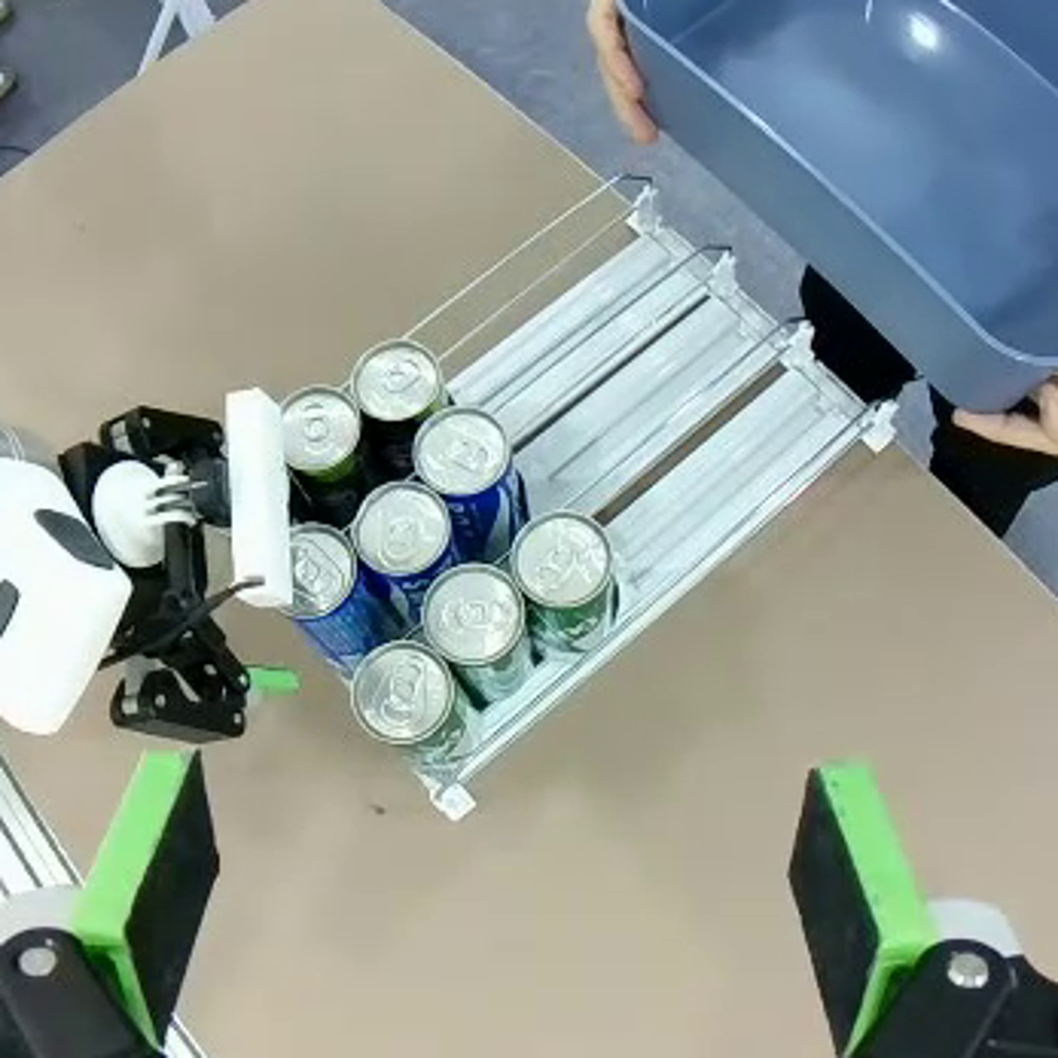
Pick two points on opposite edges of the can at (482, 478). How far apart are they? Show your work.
Actual span ≈ 4.0 cm
Opposite edges: (444, 497), (512, 464)
Apparent span = √((512 - 444)² + (497 - 464)²) = 76 px
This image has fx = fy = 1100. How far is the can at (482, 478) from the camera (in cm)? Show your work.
Depth = focal length × actual span / apparent span = 1100 × 4.0 / 76 = 57.9 cm
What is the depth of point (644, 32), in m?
0.486
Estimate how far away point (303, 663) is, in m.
0.690
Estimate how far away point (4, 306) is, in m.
0.825
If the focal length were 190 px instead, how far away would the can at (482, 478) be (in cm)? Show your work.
Depth = focal length × actual span / apparent span = 190 × 4.0 / 76 = 10.0 cm
